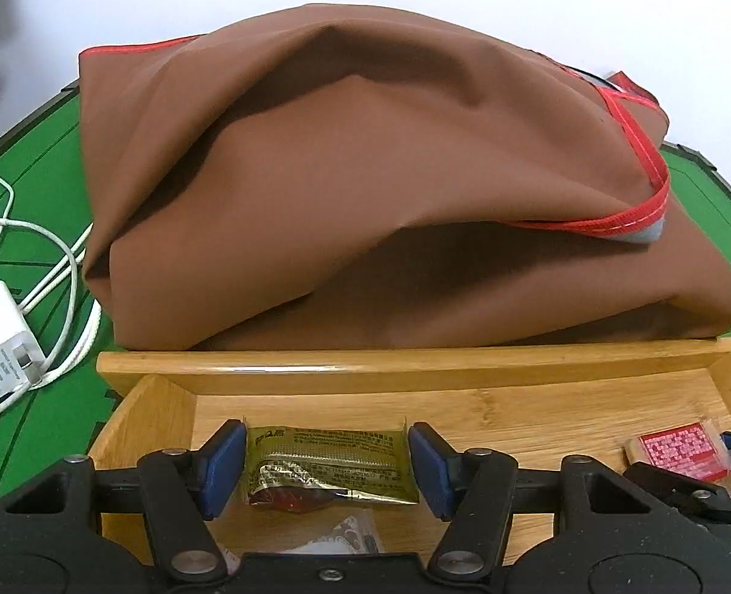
Depth reading at the bamboo tray at (x=455, y=364)? Tell me briefly.
Answer:
Somewhere near 18.6 cm.
Is point (x=295, y=377) less than 30 cm out from the lens? (yes/no)
Answer:
Yes.
Camera-to-gold-green snack packet at (x=333, y=461) range? Answer in a sentence.
Answer:
That's 15.3 cm.
Where along the depth axis is point (x=30, y=145), counting from the camera? Answer in a sentence.
Answer:
It's about 36.6 cm away.
Between point (x=556, y=71) and point (x=457, y=355), which is nearer the lens? Answer in a sentence.
Answer:
The closer one is point (x=457, y=355).
